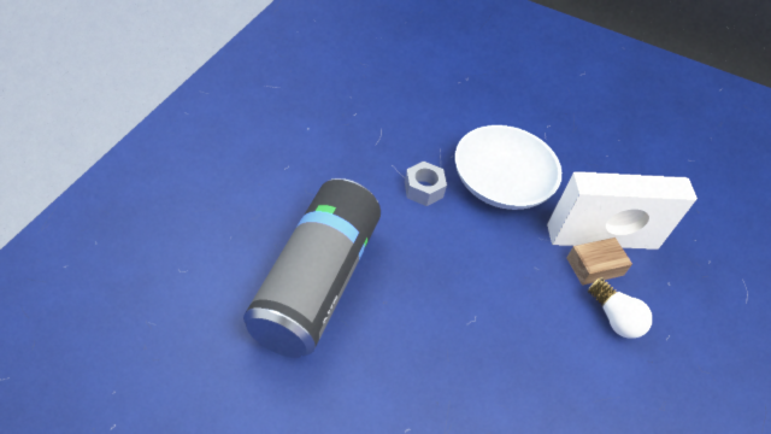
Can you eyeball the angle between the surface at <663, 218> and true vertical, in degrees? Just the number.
0

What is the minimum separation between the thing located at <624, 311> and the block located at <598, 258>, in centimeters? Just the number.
0.5

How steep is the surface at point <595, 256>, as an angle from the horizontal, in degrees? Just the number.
0

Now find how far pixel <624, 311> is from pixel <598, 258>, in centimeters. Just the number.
5.3

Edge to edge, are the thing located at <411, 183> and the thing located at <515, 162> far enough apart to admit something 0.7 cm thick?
yes

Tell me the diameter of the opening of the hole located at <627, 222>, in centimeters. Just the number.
3.4

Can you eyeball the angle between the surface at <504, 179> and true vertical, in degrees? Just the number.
90

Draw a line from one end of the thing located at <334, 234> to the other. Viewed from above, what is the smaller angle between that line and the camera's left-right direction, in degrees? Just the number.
69

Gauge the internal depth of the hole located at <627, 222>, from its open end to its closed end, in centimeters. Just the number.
0.9

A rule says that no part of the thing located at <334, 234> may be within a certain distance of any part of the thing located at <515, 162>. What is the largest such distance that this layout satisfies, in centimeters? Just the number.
8.3

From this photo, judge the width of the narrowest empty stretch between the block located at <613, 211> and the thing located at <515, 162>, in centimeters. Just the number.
1.0

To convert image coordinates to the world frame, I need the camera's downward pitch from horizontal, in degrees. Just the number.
52

